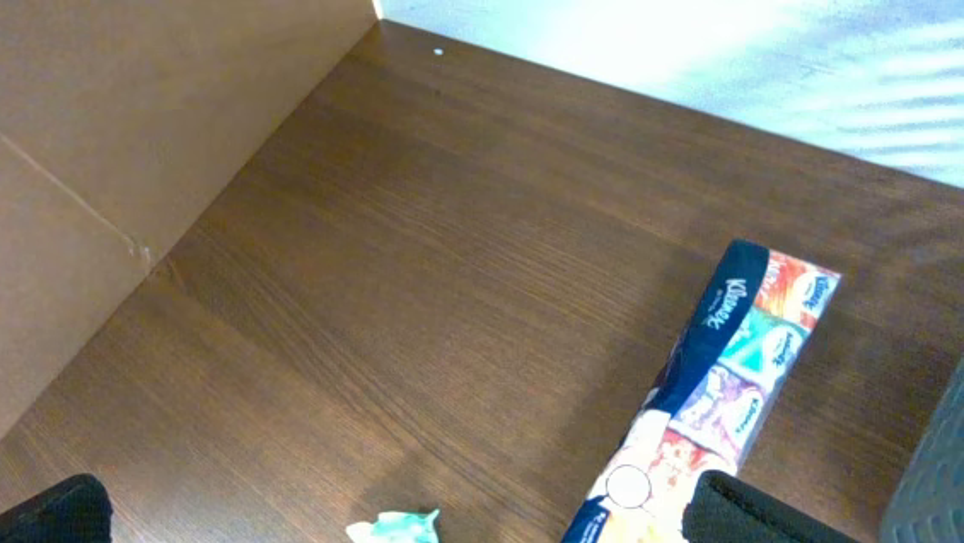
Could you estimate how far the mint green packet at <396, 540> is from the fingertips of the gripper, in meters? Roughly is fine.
0.31 m
